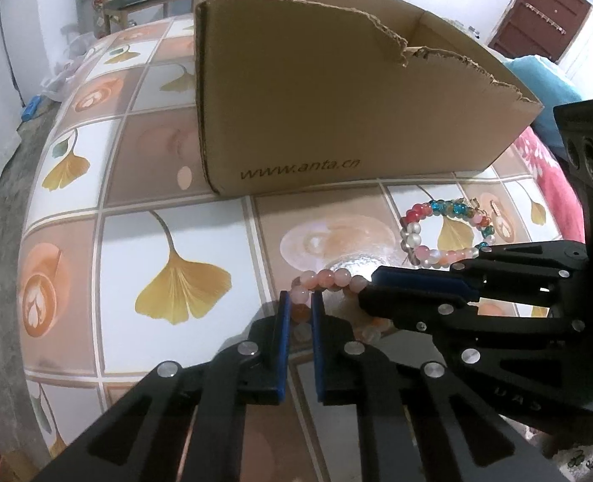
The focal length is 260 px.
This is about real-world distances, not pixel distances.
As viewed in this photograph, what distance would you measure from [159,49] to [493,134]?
38.6 cm

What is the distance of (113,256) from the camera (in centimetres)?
11.9

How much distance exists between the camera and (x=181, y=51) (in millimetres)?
229

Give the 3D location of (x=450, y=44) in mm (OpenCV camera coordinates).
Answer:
(195, -250, 212)

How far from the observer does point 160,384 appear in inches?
2.43

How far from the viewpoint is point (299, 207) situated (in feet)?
0.52

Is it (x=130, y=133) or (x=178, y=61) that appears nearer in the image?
(x=130, y=133)

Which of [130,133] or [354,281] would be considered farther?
[130,133]

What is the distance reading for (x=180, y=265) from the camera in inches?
5.04

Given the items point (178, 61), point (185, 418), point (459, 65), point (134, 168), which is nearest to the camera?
point (185, 418)

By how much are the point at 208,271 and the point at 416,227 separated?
13.6 centimetres

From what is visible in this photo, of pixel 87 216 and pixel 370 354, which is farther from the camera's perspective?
pixel 87 216

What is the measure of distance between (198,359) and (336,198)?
12.8 cm

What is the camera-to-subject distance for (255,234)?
0.477 feet

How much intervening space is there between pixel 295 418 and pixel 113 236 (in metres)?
0.14

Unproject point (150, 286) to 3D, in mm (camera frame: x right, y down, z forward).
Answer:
(-76, 24, 119)

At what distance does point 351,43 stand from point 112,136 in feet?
0.61

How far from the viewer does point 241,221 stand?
0.483 ft

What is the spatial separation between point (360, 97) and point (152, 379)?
139mm

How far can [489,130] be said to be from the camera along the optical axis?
0.515 feet

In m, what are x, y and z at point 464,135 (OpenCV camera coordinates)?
(0.129, -0.081, 0.156)

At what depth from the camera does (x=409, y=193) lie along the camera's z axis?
0.19 m

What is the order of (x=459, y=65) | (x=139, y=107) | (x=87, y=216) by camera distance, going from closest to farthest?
(x=459, y=65) → (x=87, y=216) → (x=139, y=107)
